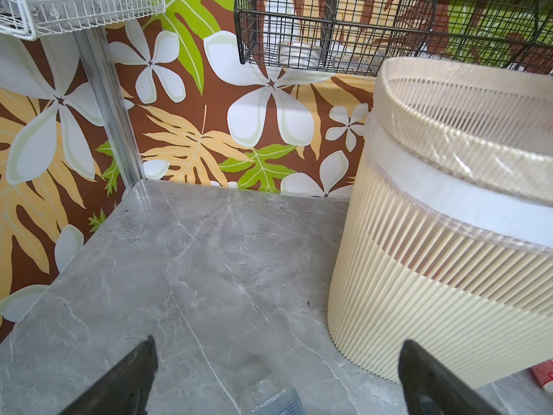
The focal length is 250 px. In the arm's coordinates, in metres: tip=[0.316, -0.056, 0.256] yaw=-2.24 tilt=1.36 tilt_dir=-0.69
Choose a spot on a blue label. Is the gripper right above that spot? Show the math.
Blue label: at (276, 411)
Going straight down, the gripper lands: below the picture
Error right in the picture ≈ 0.021 m
Error up in the picture ≈ 0.036 m
Picture right, in the arm's axes = (cos(yaw), sin(yaw)) = (cos(-2.24), sin(-2.24)) = (-0.620, -0.784)
Picture up, in the arm's axes = (-sin(yaw), cos(yaw)) = (0.784, -0.620)
Move = error right * picture right + error up * picture up = 0.021 * (-0.620, -0.784) + 0.036 * (0.784, -0.620) = (0.015, -0.039) m
Target = tip + move = (0.316, -0.056) + (0.015, -0.039) = (0.331, -0.095) m
Distance to move = sqrt(0.015^2 + (-0.039)^2) = 0.042 m
Lined up (within 0.02 m)? 0.042 >= 0.02, so no
